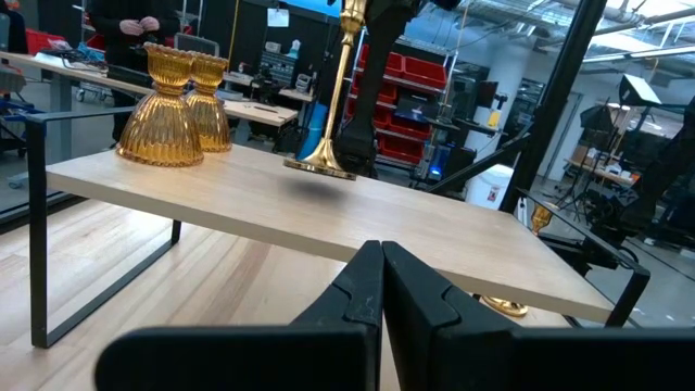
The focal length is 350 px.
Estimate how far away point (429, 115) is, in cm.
413.1
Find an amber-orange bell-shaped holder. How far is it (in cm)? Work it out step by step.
Location: (160, 142)
Opposite edges: (156, 165), (186, 52)
Size in pixels = √((186 − 156)² + (165 − 52)²) = 117 px
Actual size ≈ 9.7 cm
Distance = focal length × actual size / size in pixels = 350 × 9.7 / 117 = 29.0 cm
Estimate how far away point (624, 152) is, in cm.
331.3
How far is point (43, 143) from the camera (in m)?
0.220
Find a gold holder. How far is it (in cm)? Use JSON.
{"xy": [319, 163], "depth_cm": 34.0}
